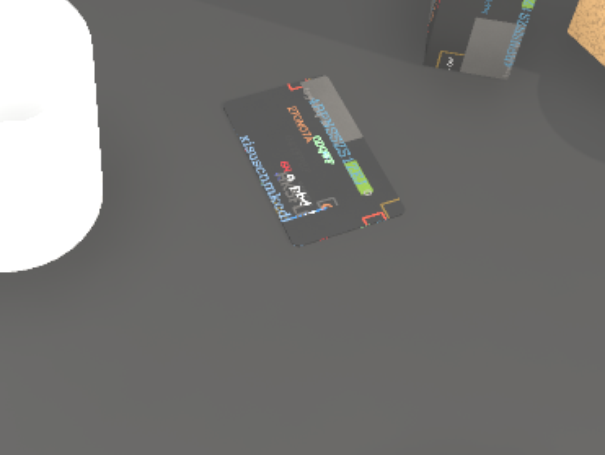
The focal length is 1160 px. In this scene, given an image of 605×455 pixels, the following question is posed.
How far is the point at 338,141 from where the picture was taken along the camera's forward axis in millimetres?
535

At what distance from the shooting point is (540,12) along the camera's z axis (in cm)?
59.5

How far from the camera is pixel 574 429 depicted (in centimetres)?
46.5

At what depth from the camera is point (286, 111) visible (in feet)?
1.777

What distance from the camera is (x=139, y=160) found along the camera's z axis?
519 millimetres

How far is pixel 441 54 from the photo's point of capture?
1.831 feet

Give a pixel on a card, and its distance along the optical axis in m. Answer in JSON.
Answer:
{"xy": [312, 160], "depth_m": 0.527}

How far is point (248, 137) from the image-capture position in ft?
1.742
